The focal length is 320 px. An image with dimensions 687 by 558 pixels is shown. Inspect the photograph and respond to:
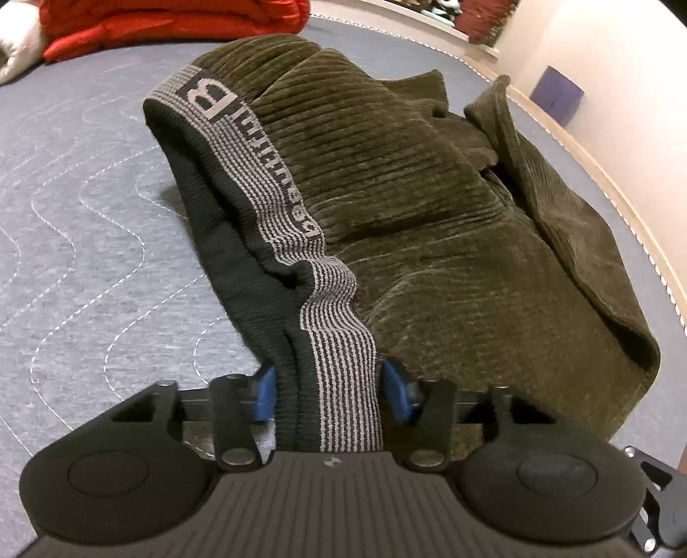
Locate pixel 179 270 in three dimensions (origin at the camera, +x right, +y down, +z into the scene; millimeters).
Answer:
(-90, -10, 166)

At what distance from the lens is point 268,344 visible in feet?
0.485

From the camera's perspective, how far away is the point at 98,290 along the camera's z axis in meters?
0.142

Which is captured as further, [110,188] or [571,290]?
[571,290]

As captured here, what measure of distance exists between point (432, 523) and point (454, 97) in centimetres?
75.7

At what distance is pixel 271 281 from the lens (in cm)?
16.4

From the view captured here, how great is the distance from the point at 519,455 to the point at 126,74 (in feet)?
1.799

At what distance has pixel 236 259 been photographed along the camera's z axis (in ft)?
0.560

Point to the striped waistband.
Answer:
(339, 344)

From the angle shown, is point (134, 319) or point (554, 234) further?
point (554, 234)

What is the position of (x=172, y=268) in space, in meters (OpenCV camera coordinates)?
(-0.094, -0.011, 0.166)

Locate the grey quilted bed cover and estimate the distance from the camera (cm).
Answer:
[86, 223], 16.2 cm

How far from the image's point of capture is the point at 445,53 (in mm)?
1059

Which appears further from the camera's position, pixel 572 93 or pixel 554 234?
pixel 572 93

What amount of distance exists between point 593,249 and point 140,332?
0.505 meters

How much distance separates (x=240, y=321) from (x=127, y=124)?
251mm

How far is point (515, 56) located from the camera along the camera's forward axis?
1063mm

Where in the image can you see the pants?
[430,223]

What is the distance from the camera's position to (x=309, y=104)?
173 millimetres

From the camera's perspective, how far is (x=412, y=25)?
93.8 centimetres
